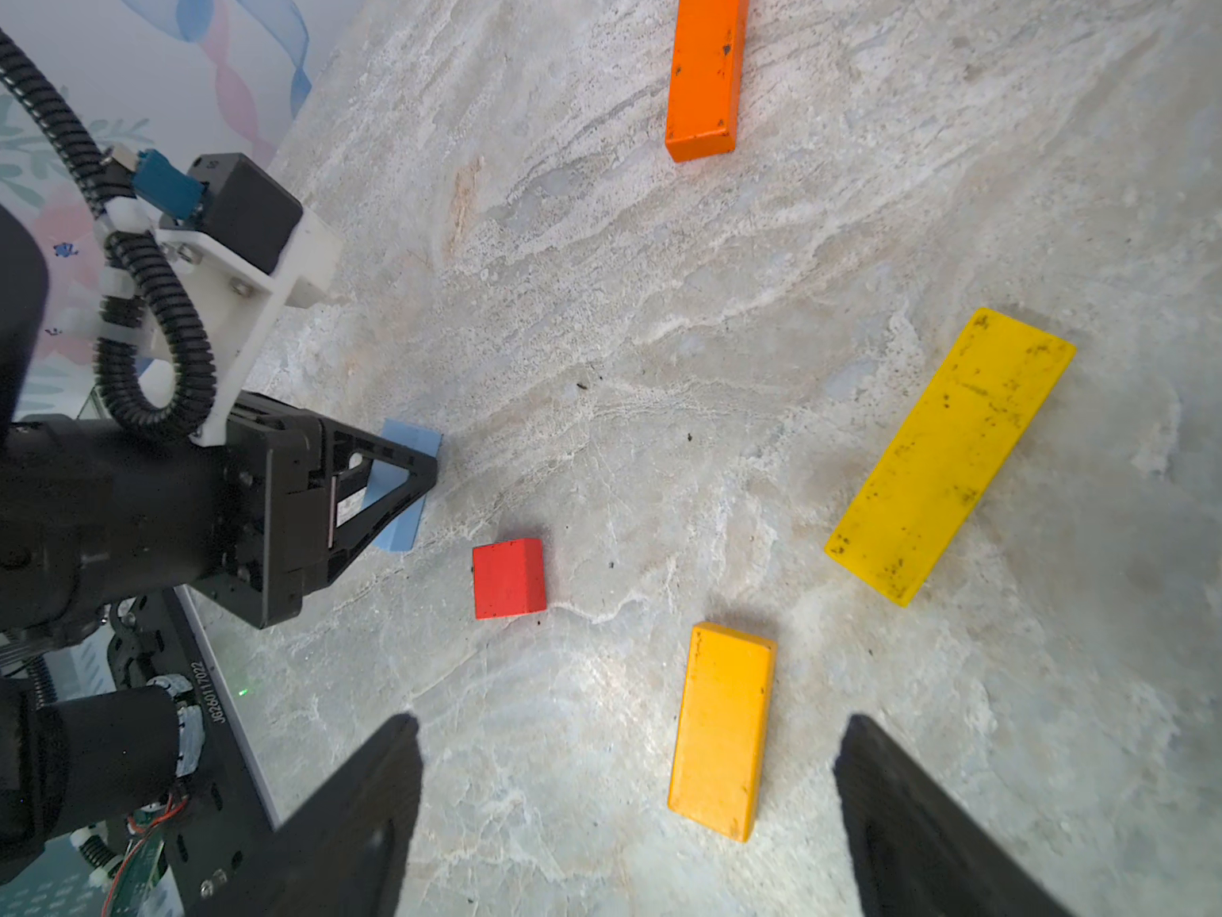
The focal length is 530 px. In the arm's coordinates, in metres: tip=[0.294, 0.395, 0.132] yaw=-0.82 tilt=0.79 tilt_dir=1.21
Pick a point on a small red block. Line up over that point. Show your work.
Small red block: pixel (507, 565)
Spot straight below the gripper: (756, 663)
Gap right in the picture: about -0.107 m
Gap up in the picture: about 0.032 m
Picture right, in the arm's axes = (cos(yaw), sin(yaw)) = (cos(-0.82), sin(-0.82)) = (0.682, -0.731)
Picture up, in the arm's axes = (-sin(yaw), cos(yaw)) = (0.731, 0.682)
Move = gap right * picture right + gap up * picture up = -0.107 * (0.682, -0.731) + 0.032 * (0.731, 0.682) = (-0.050, 0.100) m
Goal = tip + move = (0.294, 0.395) + (-0.050, 0.100) = (0.244, 0.495) m
Distance to move = sqrt((-0.050)^2 + 0.100^2) = 0.112 m
Lined up before the move (within 0.02 m)? 0.112 >= 0.02, so no
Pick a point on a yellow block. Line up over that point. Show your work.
Yellow block: pixel (1004, 366)
Spot straight below the gripper: (756, 663)
Gap right in the picture: about 0.082 m
Gap up in the picture: about 0.088 m
Picture right, in the arm's axes = (cos(yaw), sin(yaw)) = (cos(-0.82), sin(-0.82)) = (0.682, -0.731)
Picture up, in the arm's axes = (-sin(yaw), cos(yaw)) = (0.731, 0.682)
Move = gap right * picture right + gap up * picture up = 0.082 * (0.682, -0.731) + 0.088 * (0.731, 0.682) = (0.120, 0.000) m
Goal = tip + move = (0.294, 0.395) + (0.120, 0.000) = (0.414, 0.395) m
Distance to move = sqrt(0.120^2 + 0.000^2) = 0.120 m
Lined up before the move (within 0.02 m)? 0.120 >= 0.02, so no
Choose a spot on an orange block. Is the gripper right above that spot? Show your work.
Orange block: pixel (692, 138)
Spot straight below the gripper: (756, 663)
Gap right in the picture: about -0.017 m
Gap up in the picture: about 0.198 m
Picture right, in the arm's axes = (cos(yaw), sin(yaw)) = (cos(-0.82), sin(-0.82)) = (0.682, -0.731)
Picture up, in the arm's axes = (-sin(yaw), cos(yaw)) = (0.731, 0.682)
Move = gap right * picture right + gap up * picture up = -0.017 * (0.682, -0.731) + 0.198 * (0.731, 0.682) = (0.133, 0.147) m
Goal = tip + move = (0.294, 0.395) + (0.133, 0.147) = (0.427, 0.542) m
Distance to move = sqrt(0.133^2 + 0.147^2) = 0.198 m
Lined up (within 0.02 m)? 0.198 >= 0.02, so no
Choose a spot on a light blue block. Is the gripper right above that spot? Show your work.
Light blue block: pixel (396, 538)
Spot straight below the gripper: (756, 663)
Gap right in the picture: about -0.181 m
Gap up in the picture: about 0.044 m
Picture right, in the arm's axes = (cos(yaw), sin(yaw)) = (cos(-0.82), sin(-0.82)) = (0.682, -0.731)
Picture up, in the arm's axes = (-sin(yaw), cos(yaw)) = (0.731, 0.682)
Move = gap right * picture right + gap up * picture up = -0.181 * (0.682, -0.731) + 0.044 * (0.731, 0.682) = (-0.091, 0.162) m
Goal = tip + move = (0.294, 0.395) + (-0.091, 0.162) = (0.203, 0.557) m
Distance to move = sqrt((-0.091)^2 + 0.162^2) = 0.186 m
Lined up (within 0.02 m)? 0.186 >= 0.02, so no
